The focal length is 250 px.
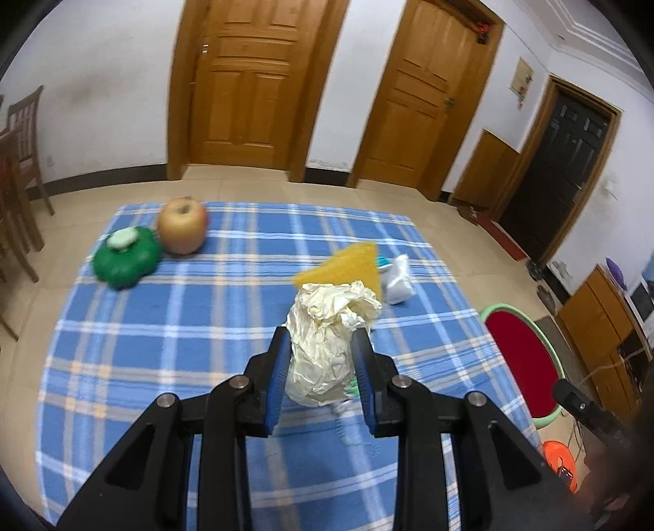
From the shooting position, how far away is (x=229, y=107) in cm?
142.5

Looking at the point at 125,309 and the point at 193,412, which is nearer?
the point at 193,412

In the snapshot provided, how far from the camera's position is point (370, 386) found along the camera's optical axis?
75 mm

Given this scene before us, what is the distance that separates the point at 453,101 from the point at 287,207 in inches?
88.51

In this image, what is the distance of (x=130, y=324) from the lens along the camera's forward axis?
0.190 meters

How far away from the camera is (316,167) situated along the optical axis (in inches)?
67.84

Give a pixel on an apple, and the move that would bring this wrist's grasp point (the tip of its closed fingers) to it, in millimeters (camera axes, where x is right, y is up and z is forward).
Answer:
(183, 224), offset (-156, 85, 115)

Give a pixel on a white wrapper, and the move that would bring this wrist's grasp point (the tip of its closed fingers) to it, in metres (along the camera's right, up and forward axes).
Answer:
(399, 279), offset (0.090, 0.023, 0.161)

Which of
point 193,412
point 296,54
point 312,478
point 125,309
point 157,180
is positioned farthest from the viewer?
point 157,180

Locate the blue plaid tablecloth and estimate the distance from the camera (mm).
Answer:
(184, 327), 210 mm

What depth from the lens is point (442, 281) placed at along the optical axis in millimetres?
360

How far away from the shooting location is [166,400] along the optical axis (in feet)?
0.201

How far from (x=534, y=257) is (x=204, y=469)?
2984mm

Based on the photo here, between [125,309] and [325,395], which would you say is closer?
[325,395]

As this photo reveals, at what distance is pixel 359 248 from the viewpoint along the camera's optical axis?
0.731 ft

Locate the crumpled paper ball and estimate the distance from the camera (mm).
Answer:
(327, 343), 118 mm

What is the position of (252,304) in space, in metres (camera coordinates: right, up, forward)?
(-0.074, -0.036, 0.251)

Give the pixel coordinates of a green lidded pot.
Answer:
[127,257]

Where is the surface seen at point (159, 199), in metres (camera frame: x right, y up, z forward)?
(-1.013, 0.432, 1.265)

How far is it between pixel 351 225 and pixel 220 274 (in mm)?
230

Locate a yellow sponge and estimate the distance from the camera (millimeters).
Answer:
(348, 265), 219 millimeters

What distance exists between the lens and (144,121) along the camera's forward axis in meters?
1.070

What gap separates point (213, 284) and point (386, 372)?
225mm
